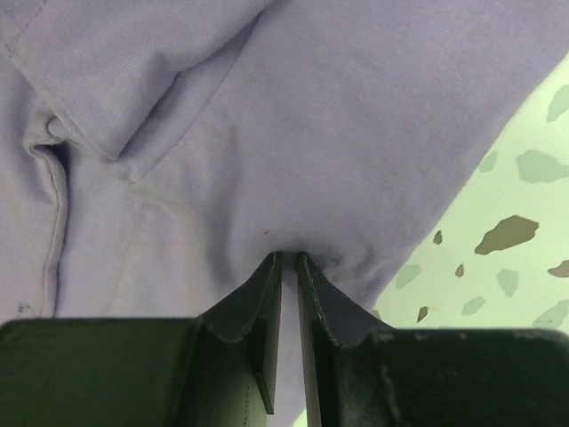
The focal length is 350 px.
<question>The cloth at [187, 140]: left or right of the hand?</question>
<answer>Left, I think.</answer>
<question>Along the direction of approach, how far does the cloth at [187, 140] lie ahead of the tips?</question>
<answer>0.023 meters from the fingertips.</answer>
